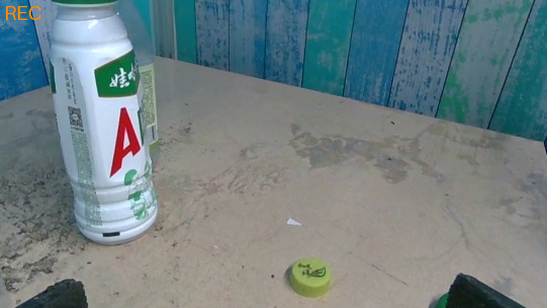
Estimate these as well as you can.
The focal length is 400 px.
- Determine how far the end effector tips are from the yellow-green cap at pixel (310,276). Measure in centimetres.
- Roughly 20.4 cm.
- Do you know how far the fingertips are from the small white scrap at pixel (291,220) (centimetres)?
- Roughly 27.1 cm.
